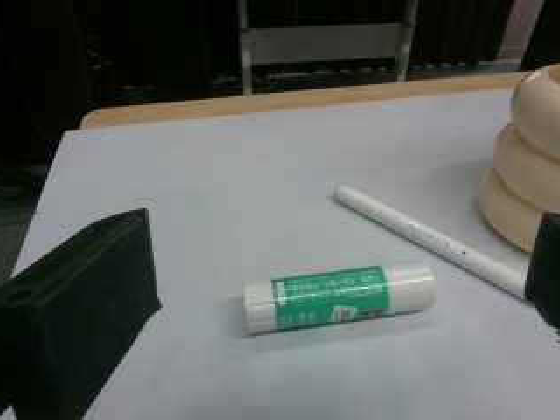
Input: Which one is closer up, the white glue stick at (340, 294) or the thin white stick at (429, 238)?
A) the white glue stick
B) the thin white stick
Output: A
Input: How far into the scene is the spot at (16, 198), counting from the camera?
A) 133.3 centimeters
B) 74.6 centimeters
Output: A
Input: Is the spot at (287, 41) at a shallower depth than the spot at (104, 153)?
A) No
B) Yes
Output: A
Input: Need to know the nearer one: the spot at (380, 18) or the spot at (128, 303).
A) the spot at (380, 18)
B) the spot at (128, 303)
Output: B
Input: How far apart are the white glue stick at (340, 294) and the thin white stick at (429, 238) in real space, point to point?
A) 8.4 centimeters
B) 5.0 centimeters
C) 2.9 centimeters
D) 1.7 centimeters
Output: A
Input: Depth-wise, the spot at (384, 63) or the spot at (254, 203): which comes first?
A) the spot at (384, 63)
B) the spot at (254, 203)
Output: B
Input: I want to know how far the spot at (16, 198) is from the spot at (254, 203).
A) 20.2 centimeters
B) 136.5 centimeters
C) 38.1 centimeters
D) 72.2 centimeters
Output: B
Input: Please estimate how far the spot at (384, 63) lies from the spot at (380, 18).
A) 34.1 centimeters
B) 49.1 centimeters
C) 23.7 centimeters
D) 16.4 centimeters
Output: A
